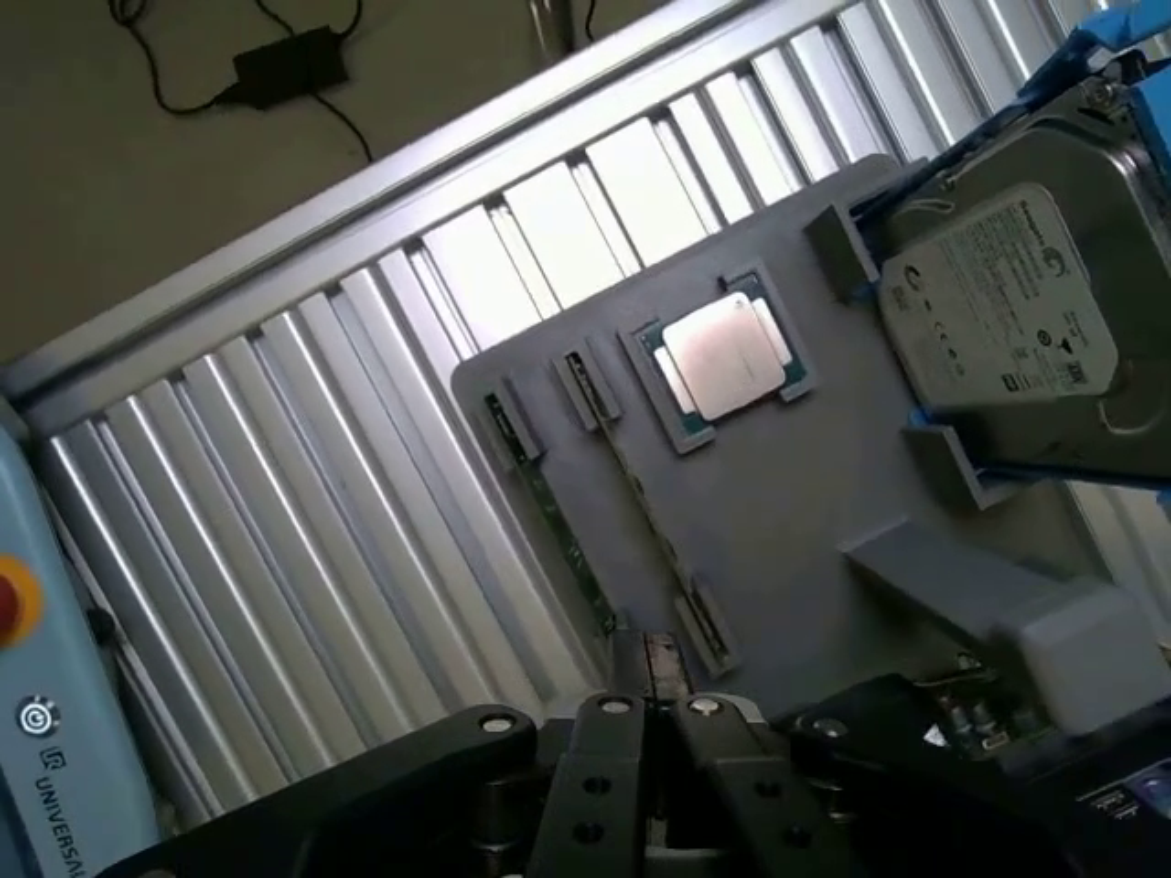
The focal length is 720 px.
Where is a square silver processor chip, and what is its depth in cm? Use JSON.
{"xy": [725, 355], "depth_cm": 28.6}
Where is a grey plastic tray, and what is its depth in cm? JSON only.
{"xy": [758, 502], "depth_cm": 30.2}
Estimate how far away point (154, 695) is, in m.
0.325
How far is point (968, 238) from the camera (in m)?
0.212
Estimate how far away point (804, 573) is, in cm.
30.3
